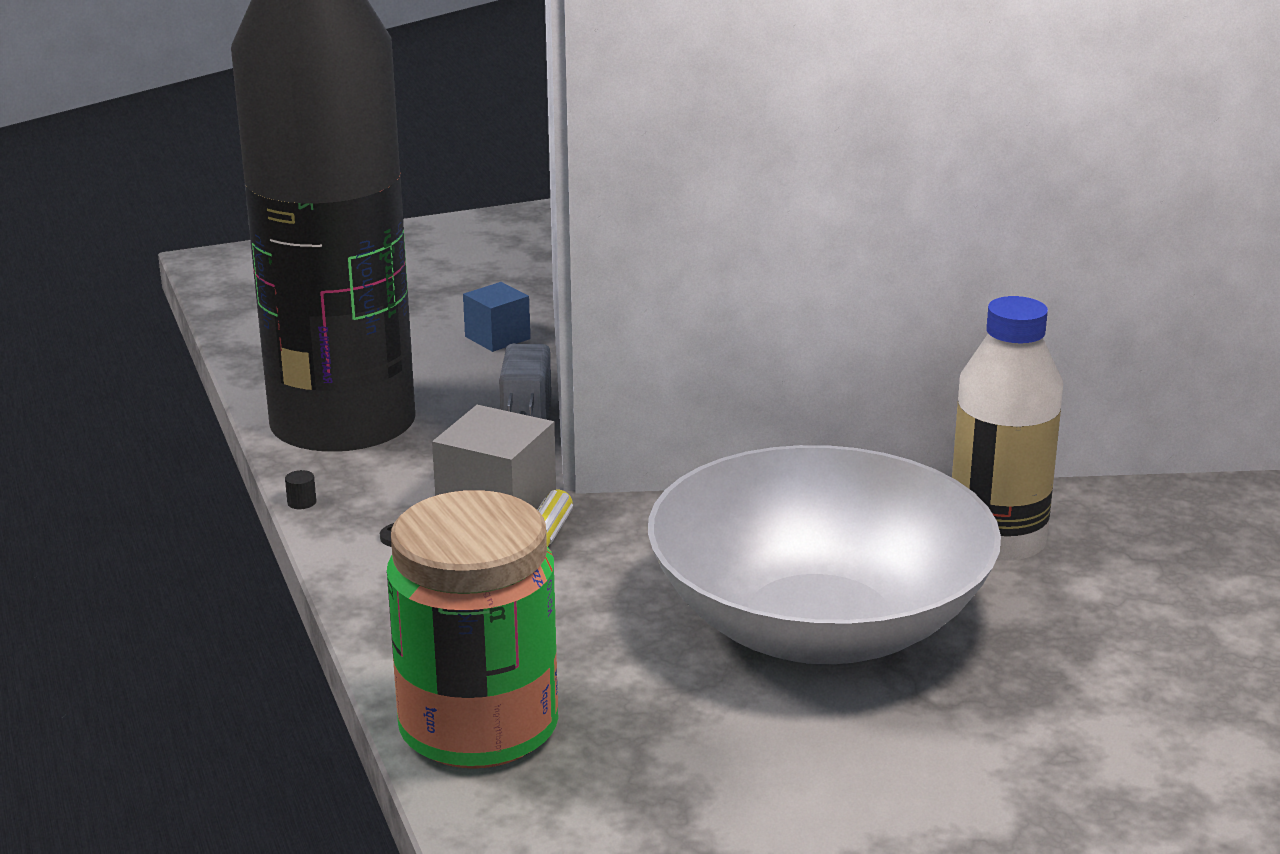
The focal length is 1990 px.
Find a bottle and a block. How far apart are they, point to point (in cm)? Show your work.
Bottle: pixel (1011, 424), depth ≈ 101.7 cm
Block: pixel (496, 316), depth ≈ 127.9 cm
Gap across the image ≈ 29.1 cm
Depth gap = 127.9 - 101.7 = 26.2 cm
Total distance = √(gap across the image² + depth gap²) = √(29.1² + 26.2²) = 39.2 cm
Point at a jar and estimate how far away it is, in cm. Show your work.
Pixel: (473, 628)
Opposite edges: (467, 491), (478, 767)
Size in the image = √((478 - 467)² + (767 - 491)²) = 276 px
Real size ≈ 12.3 cm
Depth = focal length · real size / size in the image = 1990 · 12.3 / 276 = 88.7 cm
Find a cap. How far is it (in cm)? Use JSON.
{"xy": [300, 489], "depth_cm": 110.1}
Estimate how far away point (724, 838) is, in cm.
85.3
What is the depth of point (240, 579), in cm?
224.1
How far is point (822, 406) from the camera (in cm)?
110.5
